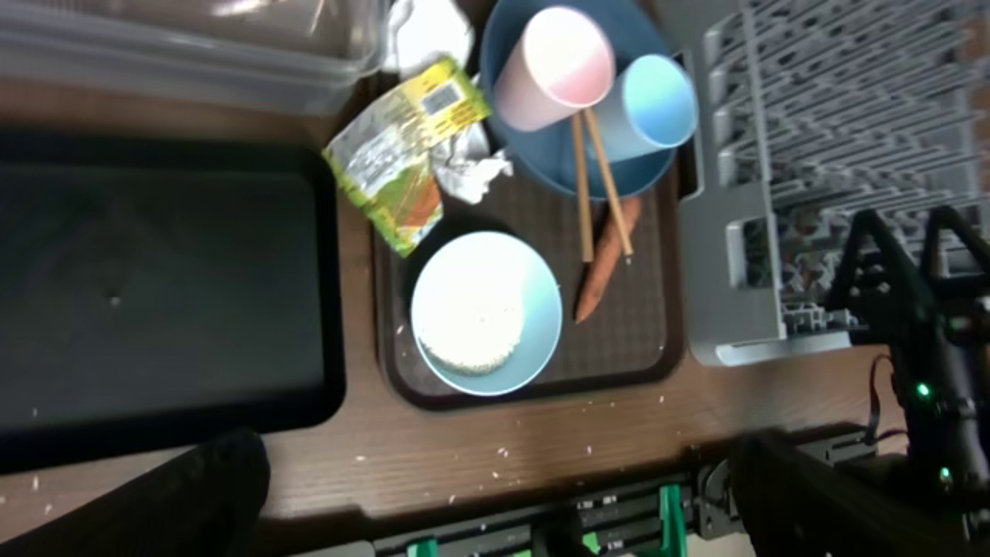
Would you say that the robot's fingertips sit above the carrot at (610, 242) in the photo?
no

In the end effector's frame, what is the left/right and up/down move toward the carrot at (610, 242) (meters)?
0.099 right, 0.095 down

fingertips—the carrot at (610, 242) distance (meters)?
0.373

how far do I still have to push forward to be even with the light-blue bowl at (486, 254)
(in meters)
0.294

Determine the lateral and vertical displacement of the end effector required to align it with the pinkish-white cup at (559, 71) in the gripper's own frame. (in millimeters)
47 right, 46 up

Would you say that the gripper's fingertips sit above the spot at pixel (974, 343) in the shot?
no

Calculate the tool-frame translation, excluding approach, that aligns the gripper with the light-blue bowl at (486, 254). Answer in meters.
0.010 left, 0.084 down

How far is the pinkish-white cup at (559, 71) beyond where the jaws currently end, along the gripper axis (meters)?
0.351

